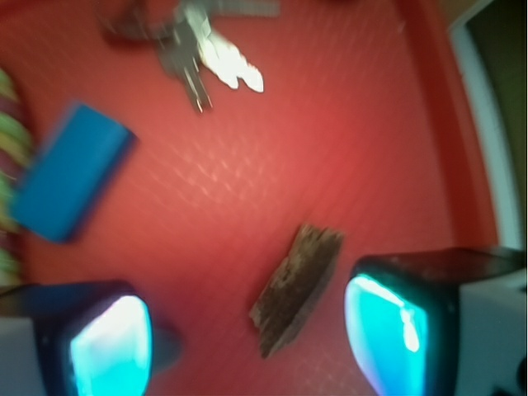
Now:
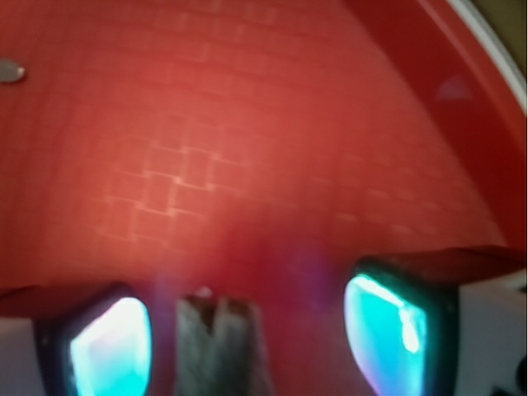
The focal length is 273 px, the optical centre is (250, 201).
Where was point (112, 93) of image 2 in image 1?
[302, 117]
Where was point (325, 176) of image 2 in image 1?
[382, 200]
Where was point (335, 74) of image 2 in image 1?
[407, 154]
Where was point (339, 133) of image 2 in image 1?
[397, 183]
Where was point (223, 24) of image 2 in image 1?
[365, 106]
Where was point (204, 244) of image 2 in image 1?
[315, 206]
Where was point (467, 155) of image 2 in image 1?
[454, 222]
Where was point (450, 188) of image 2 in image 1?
[438, 234]
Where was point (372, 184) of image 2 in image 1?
[402, 214]
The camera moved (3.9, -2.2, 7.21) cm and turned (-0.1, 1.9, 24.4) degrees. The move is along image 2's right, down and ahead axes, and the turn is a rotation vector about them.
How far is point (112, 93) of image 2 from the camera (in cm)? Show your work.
Same point in image 1: (302, 117)
Lens distortion: small
Corrected for the turn = (302, 117) rotated by (0.1, -1.9, -24.4) degrees = (254, 105)
Parallax in x = 254 - 112 = 142 px
Pixels from centre = 254 - 250 = 4 px
Depth = (focal length * move right - pixels from centre * move ahead) / parallax = (273 * 3.9 - 4 * 7.21) / 142 = (1064.7 - 28.84) / 142 = 1035.86 / 142 = 7.3 cm
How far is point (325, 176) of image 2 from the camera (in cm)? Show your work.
Same point in image 1: (382, 200)
Lens distortion: small
Corrected for the turn = (382, 200) rotated by (0.1, -1.9, -24.4) degrees = (359, 148)
Parallax in x = 359 - 325 = 34 px
Pixels from centre = 359 - 250 = 109 px
Depth = (focal length * move right - pixels from centre * move ahead) / parallax = (273 * 3.9 - 109 * 7.21) / 34 = (1064.7 - 785.89) / 34 = 278.81 / 34 = 8.2 cm
